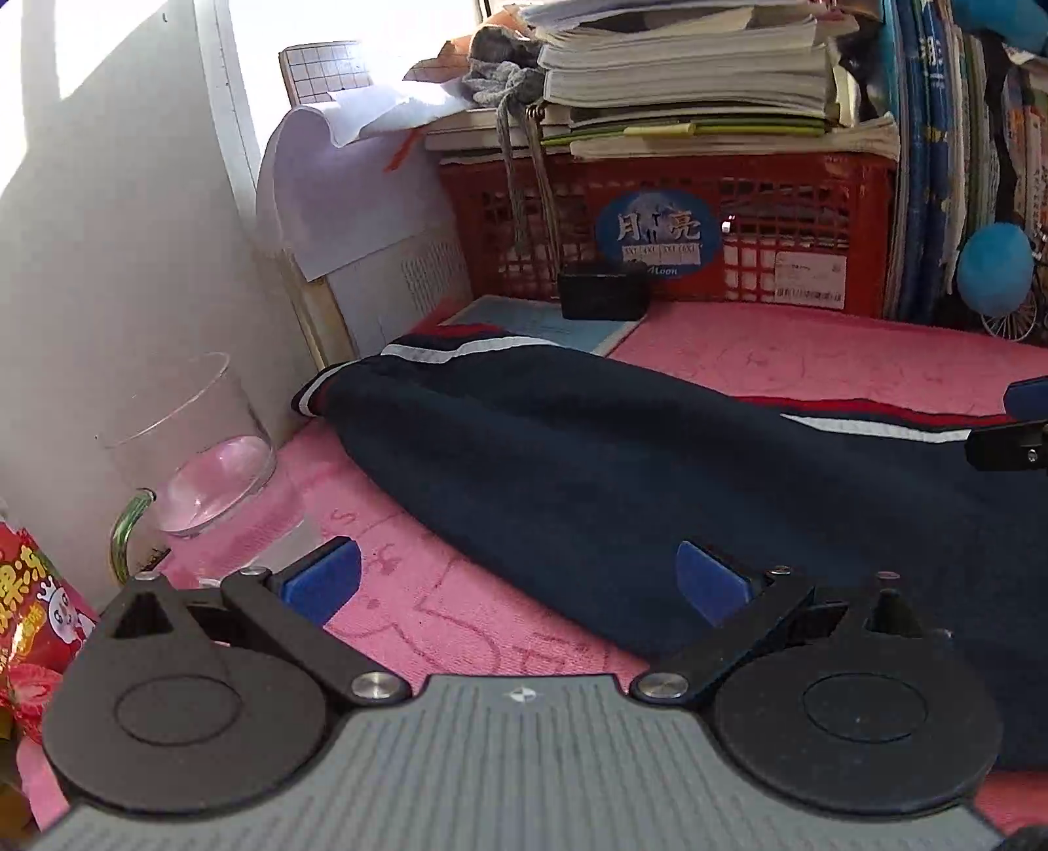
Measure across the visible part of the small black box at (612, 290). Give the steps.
True size: about 7.4 cm
Endpoints: (557, 290), (651, 290)
Apparent size = 651 - 557 = 94 px
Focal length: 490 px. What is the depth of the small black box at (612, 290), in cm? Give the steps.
Depth = focal length * true size / apparent size = 490 * 7.4 / 94 = 38.6 cm
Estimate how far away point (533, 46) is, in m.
0.355
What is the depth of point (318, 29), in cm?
28.9
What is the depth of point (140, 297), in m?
0.210
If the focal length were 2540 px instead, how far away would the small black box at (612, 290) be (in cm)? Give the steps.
Depth = focal length * true size / apparent size = 2540 * 7.4 / 94 = 200.0 cm
